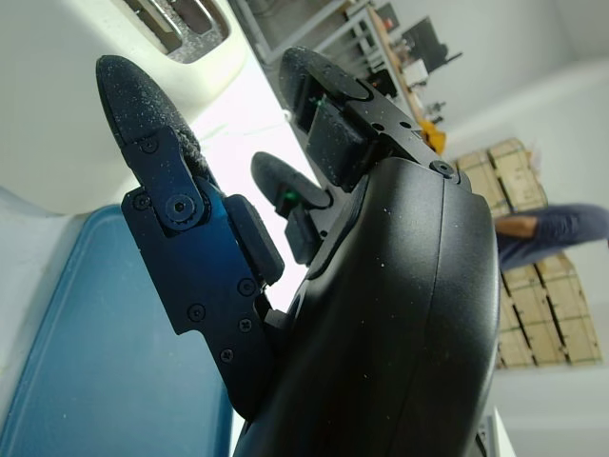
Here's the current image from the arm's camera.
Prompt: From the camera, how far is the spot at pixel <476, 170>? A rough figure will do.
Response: 296 centimetres

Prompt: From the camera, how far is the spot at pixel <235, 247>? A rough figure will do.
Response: 7 centimetres

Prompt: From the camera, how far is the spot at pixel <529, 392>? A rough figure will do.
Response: 306 centimetres

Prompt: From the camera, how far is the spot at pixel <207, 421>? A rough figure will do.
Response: 25 centimetres

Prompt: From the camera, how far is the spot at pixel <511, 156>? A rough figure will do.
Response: 283 centimetres

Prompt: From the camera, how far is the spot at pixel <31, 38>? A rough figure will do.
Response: 11 centimetres

